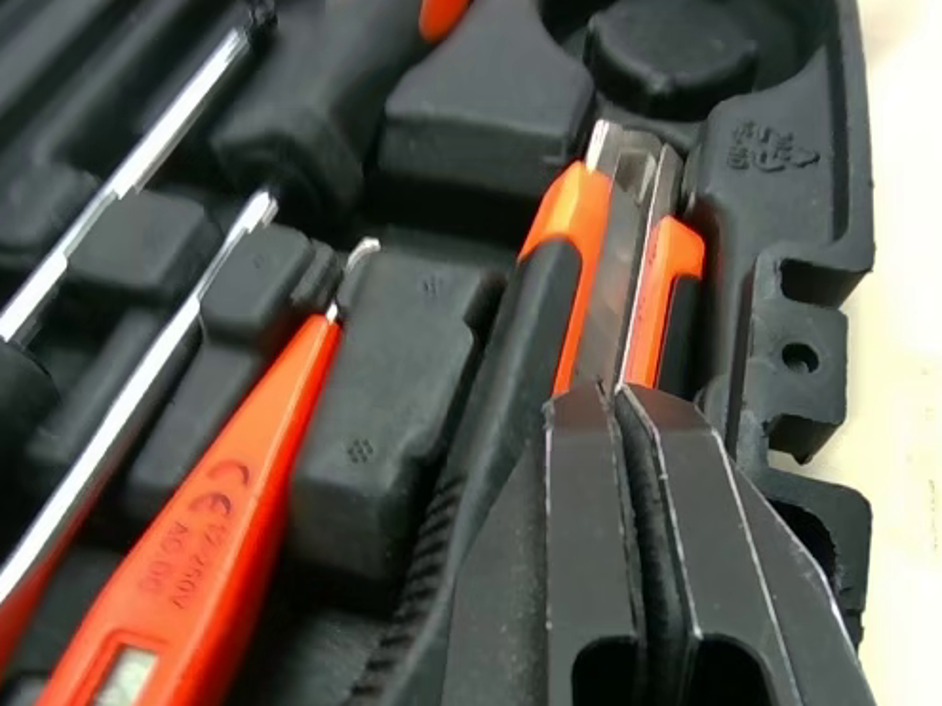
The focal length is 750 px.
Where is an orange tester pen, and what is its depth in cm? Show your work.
Location: (153, 609)
Edge pixels: (106, 582), (240, 659)
Span in the image = sqrt((240 - 106)**2 + (659 - 582)**2) = 155 px
True span ~ 1.8 cm
Depth = focal length * true span / span in the image = 750 * 1.8 / 155 = 8.7 cm
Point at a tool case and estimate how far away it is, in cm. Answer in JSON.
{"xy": [798, 265], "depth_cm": 11.4}
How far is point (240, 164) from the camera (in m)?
0.132
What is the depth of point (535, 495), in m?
0.072
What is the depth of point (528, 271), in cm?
11.6
